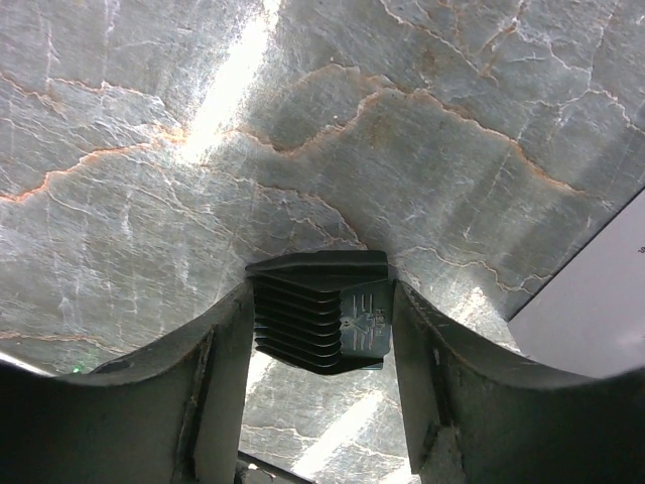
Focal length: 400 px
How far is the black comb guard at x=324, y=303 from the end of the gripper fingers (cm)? Approx. 1.3 centimeters.
